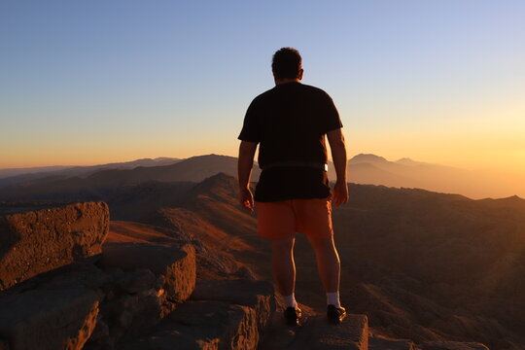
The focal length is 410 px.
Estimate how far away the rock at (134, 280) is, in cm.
251.2
